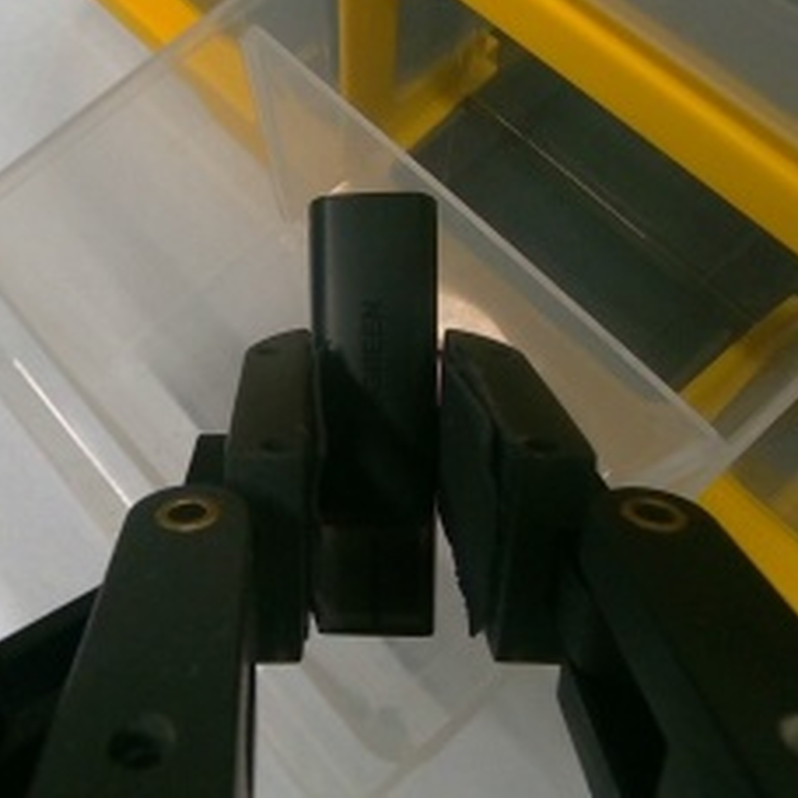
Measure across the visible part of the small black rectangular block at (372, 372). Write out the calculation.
Physical span ≈ 5.4 cm
Edge pixels: (372, 194), (372, 635)
Apparent span = 635 − 194 = 441 px
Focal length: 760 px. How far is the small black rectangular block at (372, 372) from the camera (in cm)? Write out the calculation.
Distance = focal length × physical span / apparent span = 760 × 5.4 / 441 = 9.3 cm
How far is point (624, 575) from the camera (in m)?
0.063
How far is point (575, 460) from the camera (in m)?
0.074
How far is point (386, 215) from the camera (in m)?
0.091
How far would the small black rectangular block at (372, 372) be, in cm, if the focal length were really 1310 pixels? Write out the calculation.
Distance = focal length × physical span / apparent span = 1310 × 5.4 / 441 = 16.0 cm
